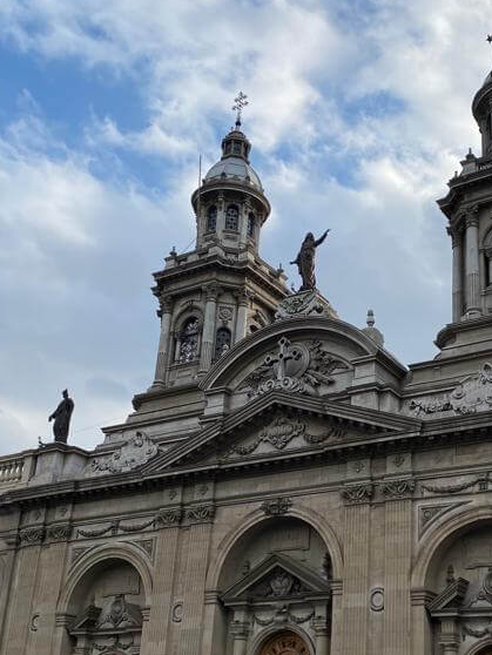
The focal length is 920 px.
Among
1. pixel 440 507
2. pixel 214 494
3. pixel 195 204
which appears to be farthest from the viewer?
pixel 195 204

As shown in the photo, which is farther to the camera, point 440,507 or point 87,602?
point 87,602

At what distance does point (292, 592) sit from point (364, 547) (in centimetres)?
362

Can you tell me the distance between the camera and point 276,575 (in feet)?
107

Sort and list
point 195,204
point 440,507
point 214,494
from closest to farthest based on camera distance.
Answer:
point 440,507 < point 214,494 < point 195,204

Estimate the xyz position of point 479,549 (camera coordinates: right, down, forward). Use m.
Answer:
(7.62, 7.26, 29.19)

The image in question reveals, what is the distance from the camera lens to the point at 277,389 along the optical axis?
113ft

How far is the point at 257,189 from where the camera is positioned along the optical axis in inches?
2115

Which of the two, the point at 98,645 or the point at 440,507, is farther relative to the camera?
the point at 98,645

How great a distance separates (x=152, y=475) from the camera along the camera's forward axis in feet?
118

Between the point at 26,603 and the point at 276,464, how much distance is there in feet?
42.0

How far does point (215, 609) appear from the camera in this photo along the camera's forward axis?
32.7m

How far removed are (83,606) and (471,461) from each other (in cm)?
1777

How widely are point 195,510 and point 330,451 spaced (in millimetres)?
6241

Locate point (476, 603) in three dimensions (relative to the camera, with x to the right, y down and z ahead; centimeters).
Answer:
(729, 876, 2824)

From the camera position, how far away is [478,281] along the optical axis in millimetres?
38455

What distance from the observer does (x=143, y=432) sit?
39.2m

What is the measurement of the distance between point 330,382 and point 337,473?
3955 mm

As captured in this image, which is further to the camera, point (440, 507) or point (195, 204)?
point (195, 204)

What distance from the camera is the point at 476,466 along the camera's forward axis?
2917 centimetres

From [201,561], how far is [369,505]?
7.07m

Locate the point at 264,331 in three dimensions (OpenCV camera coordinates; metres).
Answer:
(0.77, 0.18, 36.91)

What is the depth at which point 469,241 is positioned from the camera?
3970 centimetres
